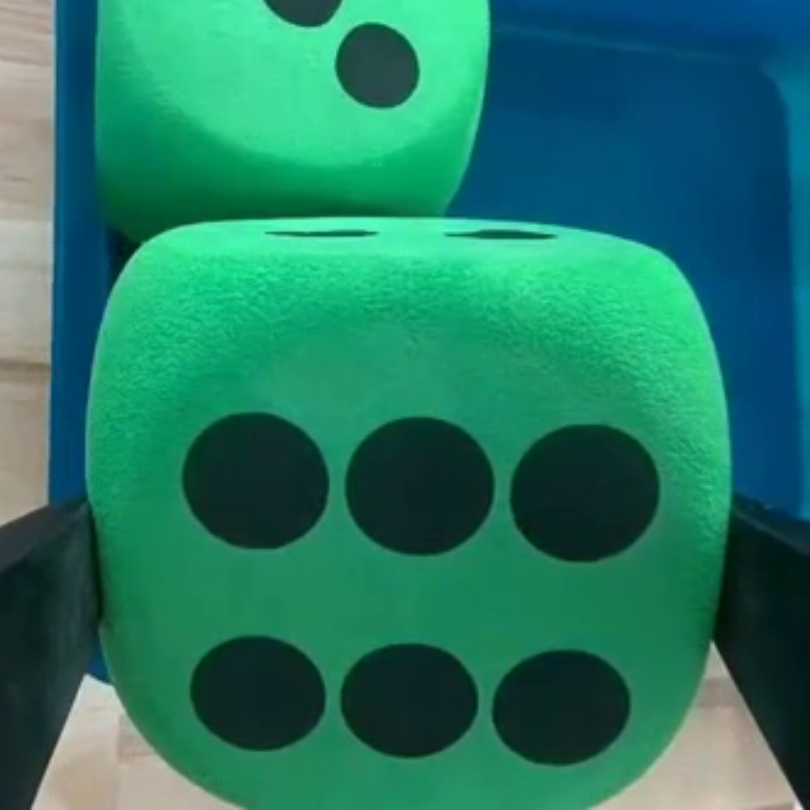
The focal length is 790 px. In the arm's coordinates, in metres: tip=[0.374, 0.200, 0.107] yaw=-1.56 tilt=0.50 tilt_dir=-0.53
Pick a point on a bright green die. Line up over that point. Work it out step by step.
Bright green die: pixel (411, 552)
Going straight down, the gripper lands at: (404, 515)
Gap right in the picture ≈ -0.005 m
Gap up in the picture ≈ -0.003 m
Picture right, in the arm's axes = (cos(yaw), sin(yaw)) = (cos(-1.56), sin(-1.56)) = (0.011, -1.000)
Picture up, in the arm's axes = (-sin(yaw), cos(yaw)) = (1.000, 0.011)
Move = gap right × picture right + gap up × picture up = -0.005 × (0.011, -1.000) + (-0.003) × (1.000, 0.011) = (-0.003, 0.005) m
New position = tip + move = (0.374, 0.200) + (-0.003, 0.005) = (0.371, 0.205) m
Distance to move = √((-0.003)² + 0.005²) = 0.006 m
Lined up already (within 0.02 m)? 0.006 < 0.02, so yes
